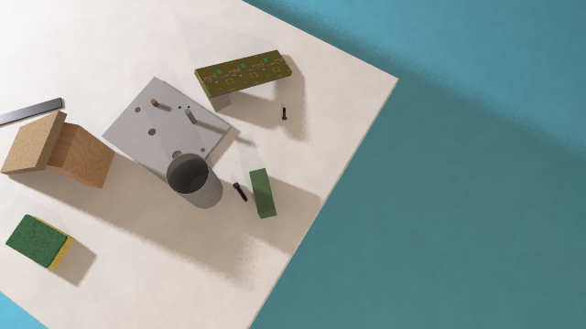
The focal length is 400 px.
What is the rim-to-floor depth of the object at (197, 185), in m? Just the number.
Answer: 0.121
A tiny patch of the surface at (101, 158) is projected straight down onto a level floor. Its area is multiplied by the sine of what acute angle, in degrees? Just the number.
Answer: 0
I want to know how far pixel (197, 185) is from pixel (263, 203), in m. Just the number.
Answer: 0.152
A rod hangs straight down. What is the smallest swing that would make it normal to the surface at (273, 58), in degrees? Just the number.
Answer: 22
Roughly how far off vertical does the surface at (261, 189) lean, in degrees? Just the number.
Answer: 90
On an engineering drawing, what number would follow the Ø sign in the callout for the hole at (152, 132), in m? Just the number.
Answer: 0.016
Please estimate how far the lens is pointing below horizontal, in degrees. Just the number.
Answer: 72
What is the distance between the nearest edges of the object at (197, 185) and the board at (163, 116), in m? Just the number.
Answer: 0.006
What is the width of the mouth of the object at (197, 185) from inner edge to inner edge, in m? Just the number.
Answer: 0.071
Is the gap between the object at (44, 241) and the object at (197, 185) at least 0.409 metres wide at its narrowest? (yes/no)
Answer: no
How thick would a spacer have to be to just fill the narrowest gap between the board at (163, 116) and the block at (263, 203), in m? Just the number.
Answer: 0.102
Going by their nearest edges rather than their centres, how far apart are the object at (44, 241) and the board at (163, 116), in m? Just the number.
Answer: 0.185
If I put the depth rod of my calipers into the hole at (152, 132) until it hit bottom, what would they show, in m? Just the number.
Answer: 0.009
